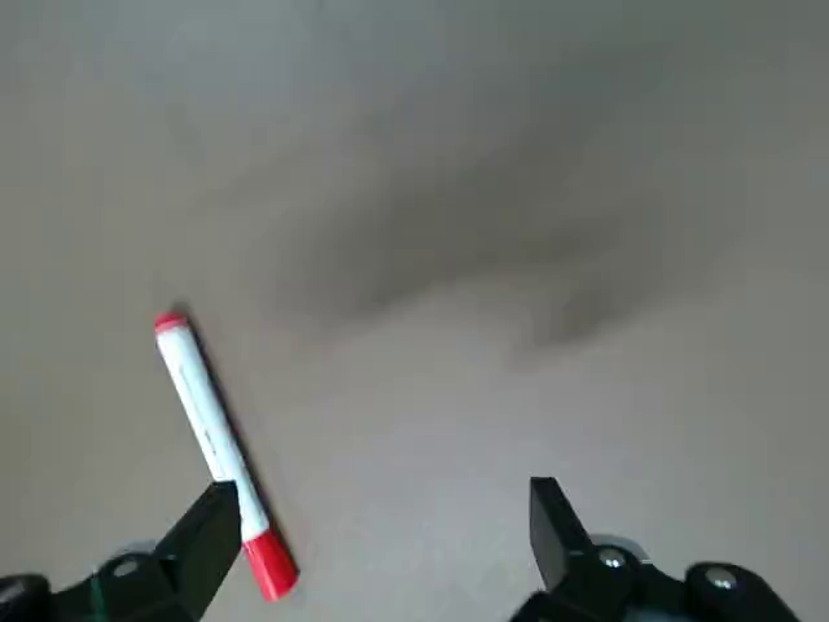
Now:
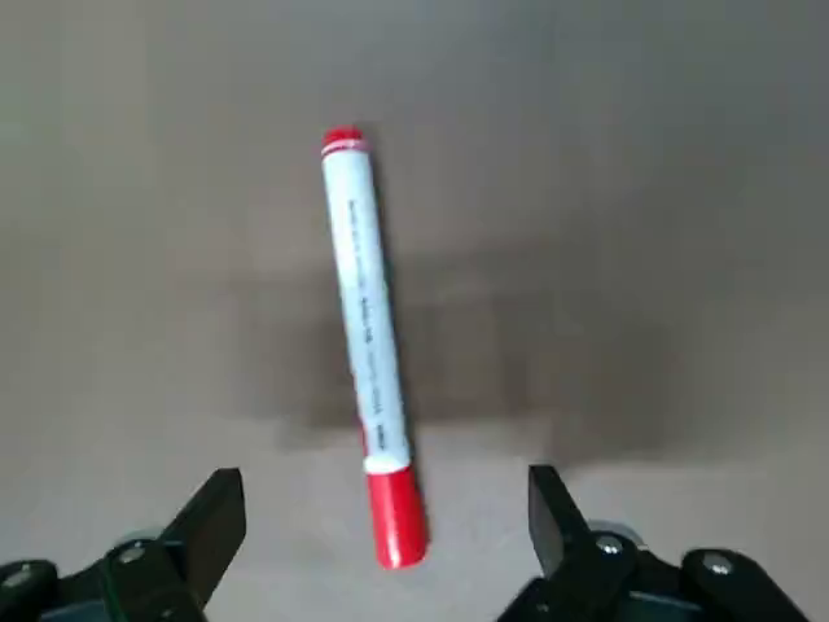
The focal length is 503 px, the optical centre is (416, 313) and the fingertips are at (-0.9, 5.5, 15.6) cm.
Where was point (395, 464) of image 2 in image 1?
[258, 528]
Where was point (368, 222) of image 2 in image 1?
[198, 374]
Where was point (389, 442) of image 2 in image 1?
[247, 512]
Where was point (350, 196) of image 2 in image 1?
[180, 362]
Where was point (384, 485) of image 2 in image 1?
[254, 544]
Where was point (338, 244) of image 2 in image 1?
[181, 396]
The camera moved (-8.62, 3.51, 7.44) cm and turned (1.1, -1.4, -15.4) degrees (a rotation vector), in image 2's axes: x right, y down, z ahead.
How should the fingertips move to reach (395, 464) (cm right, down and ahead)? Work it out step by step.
In image 1: (258, 528)
Lens distortion: small
Corrected for the turn = (258, 528) rotated by (-1.1, 1.4, 15.4) degrees = (218, 489)
Disparity in x = 218 − 395 = -177 px
Pixels from centre = 218 − 416 = -198 px
Depth = (focal length × move right − pixels from centre × move ahead) ÷ disparity = (503 × (-8.62) − (-198) × 7.44) ÷ (-177) = (-4335.86 − (-1473.12)) ÷ (-177) = -2862.74 ÷ (-177) = 16.2 cm
Right of the camera = (x − centre x) × depth ÷ focal length = (395 − 416) × 16.2 ÷ 503 = -0.7 cm
Down from the camera = (y − centre y) × depth ÷ focal length = (464 − 313) × 16.2 ÷ 503 = 4.9 cm
From the fingertips = (right, down, depth) − fingertips = (-0.7, 4.9, 16.2) − (-0.9, 5.5, 15.6) = (0.2, -0.6, 0.6) cm
Between the fingers? maybe
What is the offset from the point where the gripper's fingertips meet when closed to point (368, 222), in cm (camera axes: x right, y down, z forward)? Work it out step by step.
In image 1: (198, 374)
Lens distortion: small
Corrected for the turn = (198, 374) rotated by (-1.1, 1.4, 15.4) degrees = (202, 325)
Disparity in x = 202 − 368 = -166 px
Pixels from centre = 202 − 416 = -214 px
Depth = (focal length × move right − pixels from centre × move ahead) ÷ disparity = (503 × (-8.62) − (-214) × 7.44) ÷ (-166) = (-4335.86 − (-1592.16)) ÷ (-166) = -2743.7 ÷ (-166) = 16.5 cm
Right of the camera = (x − centre x) × depth ÷ focal length = (368 − 416) × 16.5 ÷ 503 = -1.6 cm
Down from the camera = (y − centre y) × depth ÷ focal length = (222 − 313) × 16.5 ÷ 503 = -3.0 cm
From the fingertips = (right, down, depth) − fingertips = (-1.6, -3.0, 16.5) − (-0.9, 5.5, 15.6) = (-0.7, -8.5, 0.9) cm
Between the fingers? no
